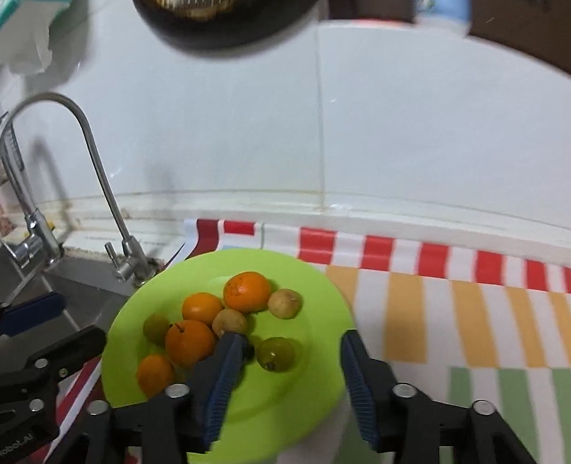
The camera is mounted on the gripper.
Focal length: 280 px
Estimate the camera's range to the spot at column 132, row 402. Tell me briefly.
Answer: The camera is separated from the spot at column 132, row 402 by 16.3cm.
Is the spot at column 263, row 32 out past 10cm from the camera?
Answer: yes
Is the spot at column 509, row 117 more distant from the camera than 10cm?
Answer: yes
